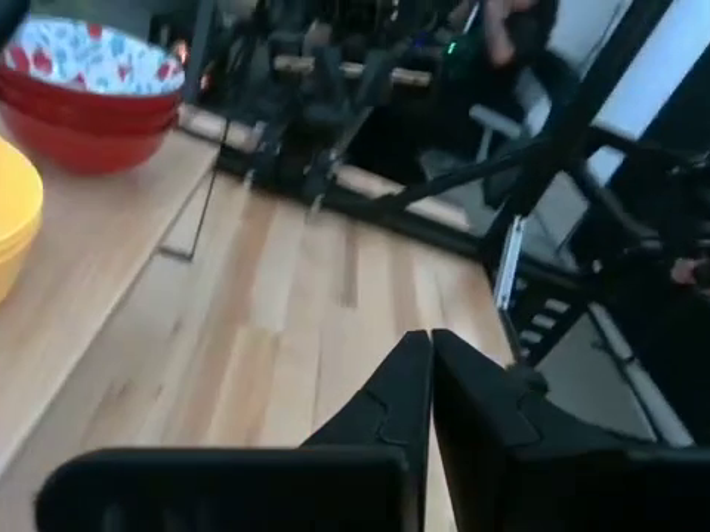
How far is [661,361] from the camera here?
2.27m

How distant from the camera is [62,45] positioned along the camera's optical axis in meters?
0.37

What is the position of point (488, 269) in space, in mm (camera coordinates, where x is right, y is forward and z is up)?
(235, 824, -7)

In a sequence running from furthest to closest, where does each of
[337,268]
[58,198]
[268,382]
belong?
1. [337,268]
2. [268,382]
3. [58,198]

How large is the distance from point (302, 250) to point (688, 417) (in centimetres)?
221.7

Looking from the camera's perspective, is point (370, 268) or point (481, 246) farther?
point (481, 246)

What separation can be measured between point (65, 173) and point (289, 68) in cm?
27.0

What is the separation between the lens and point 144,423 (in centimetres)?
39.7

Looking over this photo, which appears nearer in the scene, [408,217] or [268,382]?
[268,382]

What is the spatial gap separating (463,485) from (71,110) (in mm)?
326

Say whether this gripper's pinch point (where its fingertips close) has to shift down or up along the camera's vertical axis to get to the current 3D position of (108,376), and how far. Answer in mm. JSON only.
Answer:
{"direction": "down", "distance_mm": 74}

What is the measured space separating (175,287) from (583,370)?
2.24m

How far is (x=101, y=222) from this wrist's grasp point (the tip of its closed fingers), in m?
0.31

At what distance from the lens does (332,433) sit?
62 mm

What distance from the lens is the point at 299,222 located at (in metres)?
0.72

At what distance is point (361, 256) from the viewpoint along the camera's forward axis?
71.6 centimetres

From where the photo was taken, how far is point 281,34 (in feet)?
1.71

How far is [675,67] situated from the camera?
2.55 m

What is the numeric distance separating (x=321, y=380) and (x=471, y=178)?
413 mm

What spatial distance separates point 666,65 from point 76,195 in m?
3.23

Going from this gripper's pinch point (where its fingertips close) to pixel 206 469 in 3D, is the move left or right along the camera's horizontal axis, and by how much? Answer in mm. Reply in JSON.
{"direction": "left", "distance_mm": 29}

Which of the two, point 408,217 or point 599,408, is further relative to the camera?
point 599,408

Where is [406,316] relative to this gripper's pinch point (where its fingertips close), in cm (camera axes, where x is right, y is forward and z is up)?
(5.1, 53.0, -4.8)

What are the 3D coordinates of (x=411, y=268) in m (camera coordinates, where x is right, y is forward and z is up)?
(0.090, 0.741, -0.004)

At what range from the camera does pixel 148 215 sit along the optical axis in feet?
1.20

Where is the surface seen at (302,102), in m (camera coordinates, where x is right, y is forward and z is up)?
(-0.072, 0.677, 0.228)

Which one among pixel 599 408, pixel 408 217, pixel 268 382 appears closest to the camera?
pixel 268 382
